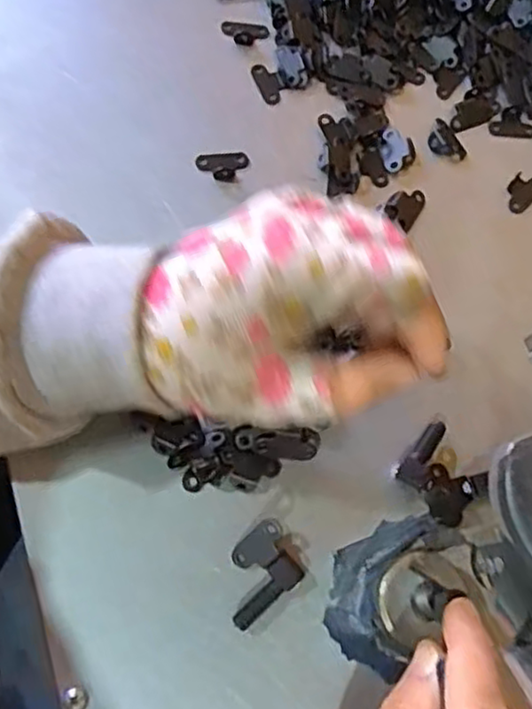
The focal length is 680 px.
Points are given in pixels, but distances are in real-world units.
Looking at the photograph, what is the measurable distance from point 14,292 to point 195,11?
256mm

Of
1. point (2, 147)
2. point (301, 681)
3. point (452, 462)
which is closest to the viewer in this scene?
point (301, 681)

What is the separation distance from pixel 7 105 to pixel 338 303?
0.266m

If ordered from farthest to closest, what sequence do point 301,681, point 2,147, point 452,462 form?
point 2,147
point 452,462
point 301,681

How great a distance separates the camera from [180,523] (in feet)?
1.036

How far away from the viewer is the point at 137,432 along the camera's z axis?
32.2 cm

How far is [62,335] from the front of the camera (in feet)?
0.804

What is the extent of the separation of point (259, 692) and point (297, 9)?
1.223 ft

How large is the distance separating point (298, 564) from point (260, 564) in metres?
0.017

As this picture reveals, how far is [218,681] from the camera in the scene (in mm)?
295

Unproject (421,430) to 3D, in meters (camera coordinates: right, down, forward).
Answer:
(0.076, 0.036, 0.331)

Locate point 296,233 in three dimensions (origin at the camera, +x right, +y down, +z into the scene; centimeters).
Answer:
(1.0, -4.0, 22.3)

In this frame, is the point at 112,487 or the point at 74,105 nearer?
the point at 112,487

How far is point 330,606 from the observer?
307 mm

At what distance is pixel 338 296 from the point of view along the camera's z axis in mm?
220

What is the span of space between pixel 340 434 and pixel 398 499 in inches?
1.58

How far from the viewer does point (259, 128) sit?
15.18 inches

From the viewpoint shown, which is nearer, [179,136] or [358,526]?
[358,526]

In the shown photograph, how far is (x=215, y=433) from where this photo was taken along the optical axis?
1.060 ft

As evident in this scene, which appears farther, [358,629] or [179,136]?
[179,136]

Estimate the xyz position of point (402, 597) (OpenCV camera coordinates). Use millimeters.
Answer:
(58, 102, 293)

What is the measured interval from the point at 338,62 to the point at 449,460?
242mm

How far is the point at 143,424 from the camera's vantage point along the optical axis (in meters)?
0.322
